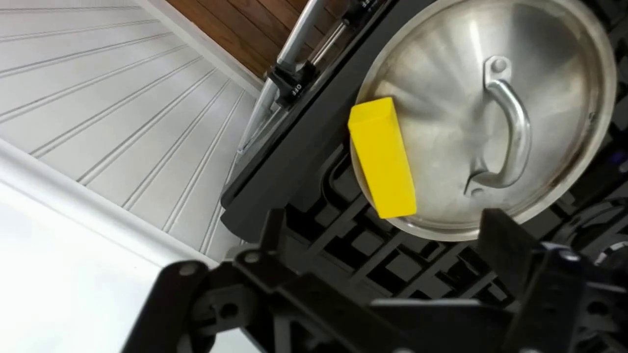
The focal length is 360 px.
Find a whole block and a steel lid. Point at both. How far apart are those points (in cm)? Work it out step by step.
Whole block: at (383, 159), depth ≈ 23.0 cm
Steel lid: at (442, 132), depth ≈ 25.6 cm
Gap across the image ≈ 5.1 cm
Depth gap = 25.6 - 23.0 = 2.6 cm
Distance = √(gap across the image² + depth gap²) = √(5.1² + 2.6²) = 5.7 cm
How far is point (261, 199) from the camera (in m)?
0.283
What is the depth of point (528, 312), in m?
0.082
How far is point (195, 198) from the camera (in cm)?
43.8
